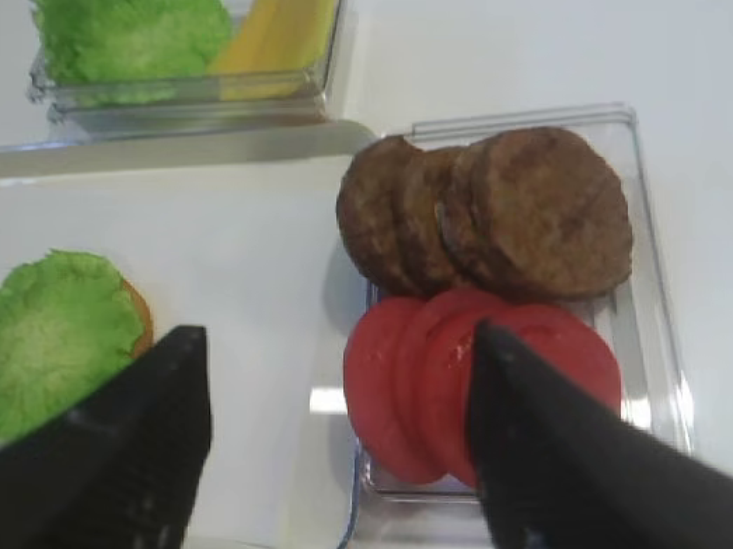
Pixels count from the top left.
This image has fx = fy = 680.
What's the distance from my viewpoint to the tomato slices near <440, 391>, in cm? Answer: 30.6 centimeters
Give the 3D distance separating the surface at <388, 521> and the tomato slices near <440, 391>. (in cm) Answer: 7.4 centimeters
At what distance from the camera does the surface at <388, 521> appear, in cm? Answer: 33.3 centimeters
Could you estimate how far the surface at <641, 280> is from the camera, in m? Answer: 0.354 meters
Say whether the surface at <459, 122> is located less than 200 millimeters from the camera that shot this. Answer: No
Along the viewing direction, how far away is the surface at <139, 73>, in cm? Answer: 43.4 centimeters
